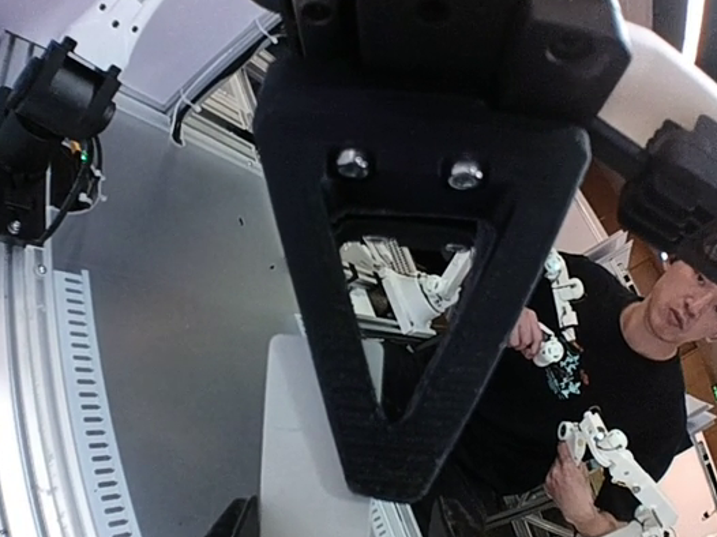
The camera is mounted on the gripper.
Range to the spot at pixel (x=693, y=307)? About 72.1 cm from the camera.
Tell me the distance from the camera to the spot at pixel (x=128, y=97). 58.3 cm, roughly.
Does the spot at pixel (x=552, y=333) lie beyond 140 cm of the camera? No
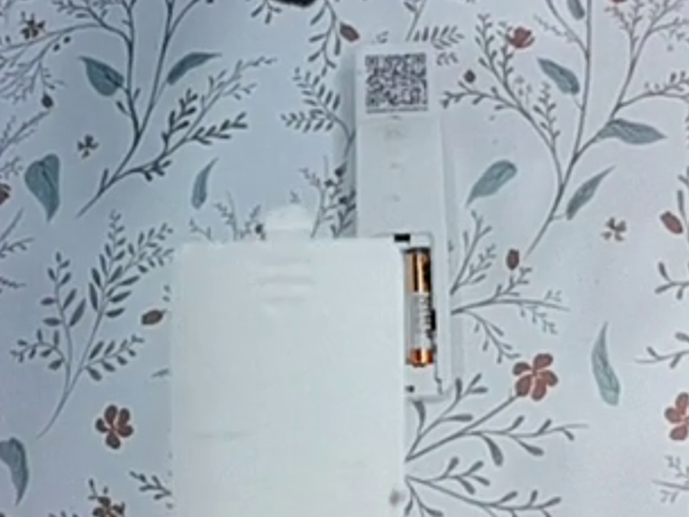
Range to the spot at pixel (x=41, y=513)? About 29.3 cm from the camera.
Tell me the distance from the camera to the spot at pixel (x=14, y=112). 35.9 cm, roughly.
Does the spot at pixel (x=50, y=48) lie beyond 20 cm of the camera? Yes
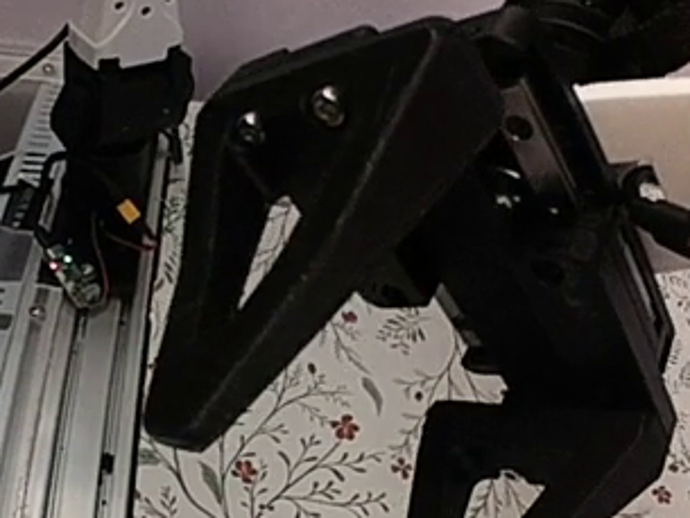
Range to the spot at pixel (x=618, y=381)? About 17.1 cm from the camera.
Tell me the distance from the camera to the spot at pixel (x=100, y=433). 44.6 cm, roughly.
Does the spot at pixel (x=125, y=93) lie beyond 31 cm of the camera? Yes
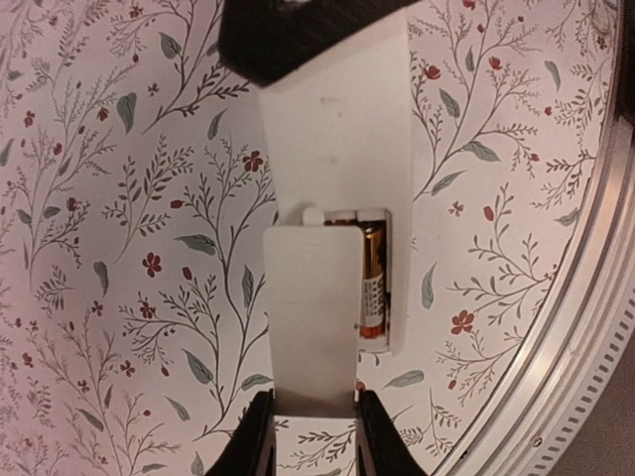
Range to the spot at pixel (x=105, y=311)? About 23.0 cm from the camera.
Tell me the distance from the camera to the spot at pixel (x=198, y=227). 22.5 cm, roughly.
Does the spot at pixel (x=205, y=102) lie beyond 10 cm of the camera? Yes
